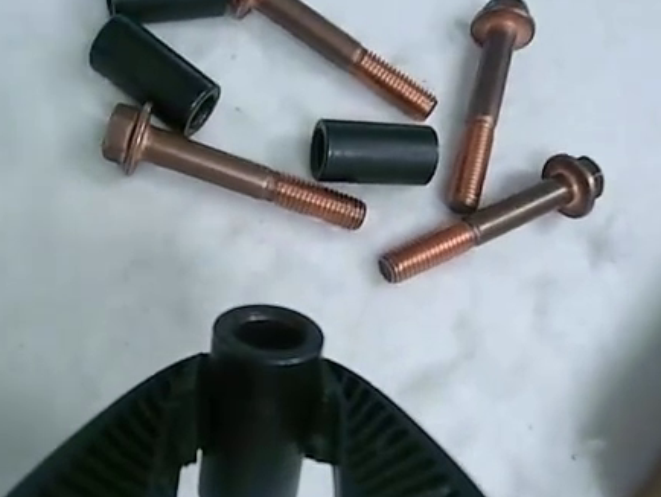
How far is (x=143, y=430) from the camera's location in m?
0.103

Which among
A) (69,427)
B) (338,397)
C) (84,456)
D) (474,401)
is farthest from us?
(474,401)

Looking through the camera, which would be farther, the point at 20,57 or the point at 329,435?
the point at 20,57

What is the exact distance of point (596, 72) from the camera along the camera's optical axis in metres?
0.249

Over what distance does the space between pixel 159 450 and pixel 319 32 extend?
147mm

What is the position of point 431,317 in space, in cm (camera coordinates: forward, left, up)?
(19.7, -2.8, -2.0)

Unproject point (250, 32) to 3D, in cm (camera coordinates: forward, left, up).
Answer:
(21.6, 2.5, 6.7)

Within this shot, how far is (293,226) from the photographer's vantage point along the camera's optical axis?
19.5 centimetres

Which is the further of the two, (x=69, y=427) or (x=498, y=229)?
(x=498, y=229)

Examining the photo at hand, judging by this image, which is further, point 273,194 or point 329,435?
point 273,194

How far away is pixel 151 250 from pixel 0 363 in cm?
4.7

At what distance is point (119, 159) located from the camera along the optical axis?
0.177m

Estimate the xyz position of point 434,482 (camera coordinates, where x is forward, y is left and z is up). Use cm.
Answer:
(9.6, -1.4, -3.2)

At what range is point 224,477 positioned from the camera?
0.118 m

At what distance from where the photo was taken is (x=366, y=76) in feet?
0.699

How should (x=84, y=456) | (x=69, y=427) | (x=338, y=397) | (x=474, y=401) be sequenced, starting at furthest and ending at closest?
(x=474, y=401), (x=69, y=427), (x=338, y=397), (x=84, y=456)

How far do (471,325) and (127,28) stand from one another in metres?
0.126

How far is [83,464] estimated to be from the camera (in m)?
0.094

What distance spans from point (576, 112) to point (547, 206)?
0.154 ft

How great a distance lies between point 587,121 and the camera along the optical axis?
239 mm

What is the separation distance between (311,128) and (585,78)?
3.99 inches

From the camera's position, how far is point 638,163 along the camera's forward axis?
0.783ft
